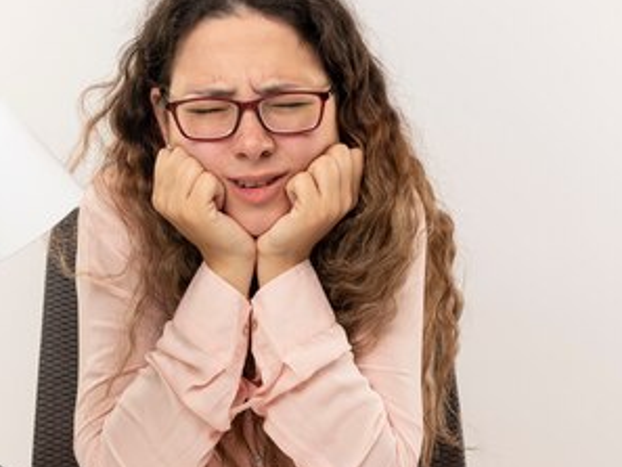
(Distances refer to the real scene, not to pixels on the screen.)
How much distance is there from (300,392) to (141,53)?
0.51m

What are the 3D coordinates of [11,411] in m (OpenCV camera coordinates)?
(-0.51, 0.30, 2.71)

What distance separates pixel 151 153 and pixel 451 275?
1.53 feet

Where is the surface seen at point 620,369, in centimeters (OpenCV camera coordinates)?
(54, 24, 276)

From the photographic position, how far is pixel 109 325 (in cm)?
190

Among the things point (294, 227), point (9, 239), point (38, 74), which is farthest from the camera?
point (38, 74)

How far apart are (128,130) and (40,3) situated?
2.29ft

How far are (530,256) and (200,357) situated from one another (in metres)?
1.06

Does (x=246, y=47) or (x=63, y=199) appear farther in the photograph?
(x=246, y=47)

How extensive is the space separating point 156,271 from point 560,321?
1.02m

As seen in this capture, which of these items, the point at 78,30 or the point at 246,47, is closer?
the point at 246,47

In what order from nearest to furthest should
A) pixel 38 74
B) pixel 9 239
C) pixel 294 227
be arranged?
pixel 9 239
pixel 294 227
pixel 38 74

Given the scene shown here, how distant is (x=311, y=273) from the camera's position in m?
1.88

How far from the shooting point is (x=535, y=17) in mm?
2709

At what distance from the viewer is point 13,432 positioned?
272cm

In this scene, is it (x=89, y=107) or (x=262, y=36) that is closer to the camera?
(x=262, y=36)

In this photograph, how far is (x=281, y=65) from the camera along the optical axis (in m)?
1.92

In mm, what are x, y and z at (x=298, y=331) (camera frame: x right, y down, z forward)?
(-14, 113, 1824)

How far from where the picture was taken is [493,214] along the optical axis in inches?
107

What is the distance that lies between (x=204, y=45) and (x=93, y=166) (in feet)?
2.46

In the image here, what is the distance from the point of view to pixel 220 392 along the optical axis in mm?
1794

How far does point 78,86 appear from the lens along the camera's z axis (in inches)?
105

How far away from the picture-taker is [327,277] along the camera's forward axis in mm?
1939
